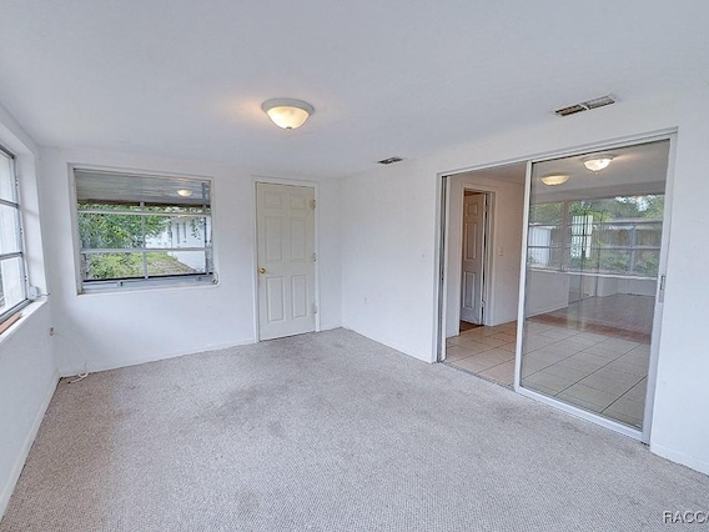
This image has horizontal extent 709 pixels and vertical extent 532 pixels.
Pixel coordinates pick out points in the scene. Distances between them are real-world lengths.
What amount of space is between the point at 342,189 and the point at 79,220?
3.12 m

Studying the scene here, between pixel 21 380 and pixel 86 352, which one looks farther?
pixel 86 352

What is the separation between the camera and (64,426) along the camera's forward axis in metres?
2.54

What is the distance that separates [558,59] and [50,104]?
307cm

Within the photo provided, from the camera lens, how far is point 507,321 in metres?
5.49

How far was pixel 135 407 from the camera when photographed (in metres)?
2.82

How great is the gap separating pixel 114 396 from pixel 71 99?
235 centimetres

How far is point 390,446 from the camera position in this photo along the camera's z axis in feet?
7.59

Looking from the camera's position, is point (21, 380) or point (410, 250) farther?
point (410, 250)

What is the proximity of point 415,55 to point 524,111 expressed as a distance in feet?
3.84

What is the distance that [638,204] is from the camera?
2.40 metres

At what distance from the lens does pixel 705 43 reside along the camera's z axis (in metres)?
1.56

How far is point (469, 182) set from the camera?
4.74m

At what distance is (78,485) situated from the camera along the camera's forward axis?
6.41 feet

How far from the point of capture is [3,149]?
270 centimetres

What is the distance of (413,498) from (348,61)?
7.51ft

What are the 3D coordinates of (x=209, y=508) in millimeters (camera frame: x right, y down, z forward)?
(-749, 1250, 1790)

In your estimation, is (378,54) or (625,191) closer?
(378,54)

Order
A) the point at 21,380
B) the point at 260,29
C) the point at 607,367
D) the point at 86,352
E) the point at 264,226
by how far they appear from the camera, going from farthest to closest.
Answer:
the point at 264,226
the point at 86,352
the point at 607,367
the point at 21,380
the point at 260,29

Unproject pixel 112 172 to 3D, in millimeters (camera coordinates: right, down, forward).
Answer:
(-2532, -974, 3644)

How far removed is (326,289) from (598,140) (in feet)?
11.9

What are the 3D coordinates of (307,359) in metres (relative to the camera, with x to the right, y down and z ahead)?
(-0.53, 1.05, 3.93)

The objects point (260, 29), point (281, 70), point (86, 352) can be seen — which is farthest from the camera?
point (86, 352)
